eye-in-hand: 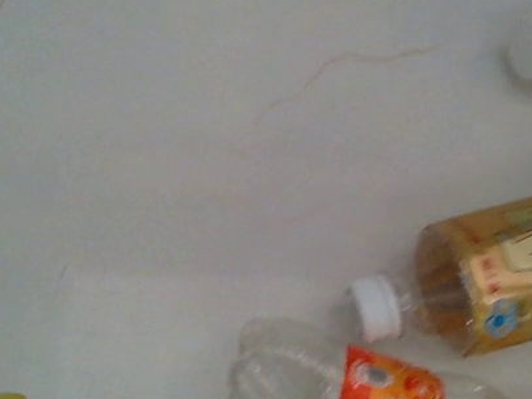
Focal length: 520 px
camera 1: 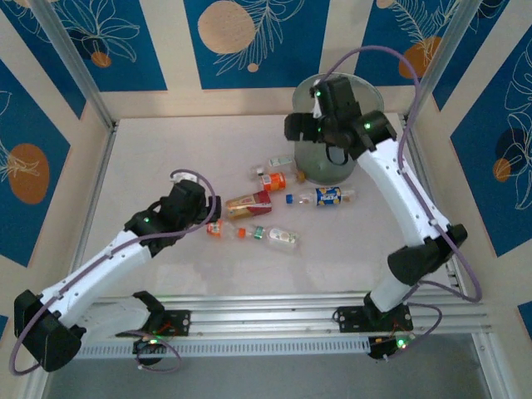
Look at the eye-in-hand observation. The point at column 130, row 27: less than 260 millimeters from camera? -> No
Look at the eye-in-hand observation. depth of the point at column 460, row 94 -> About 321 millimeters.
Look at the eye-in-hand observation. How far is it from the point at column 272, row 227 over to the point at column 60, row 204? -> Straight line: 117 millimeters.
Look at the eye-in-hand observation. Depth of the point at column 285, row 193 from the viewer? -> 292 millimeters or so.
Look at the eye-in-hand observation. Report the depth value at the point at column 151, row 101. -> Roughly 313 millimeters.
